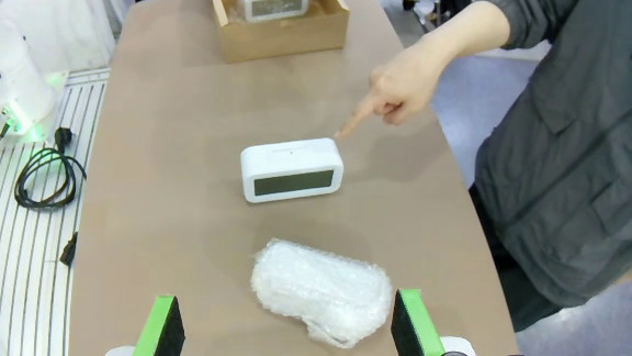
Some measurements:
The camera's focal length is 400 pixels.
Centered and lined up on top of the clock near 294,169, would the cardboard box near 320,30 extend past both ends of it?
yes
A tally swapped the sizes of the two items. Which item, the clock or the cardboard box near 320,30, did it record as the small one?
the cardboard box
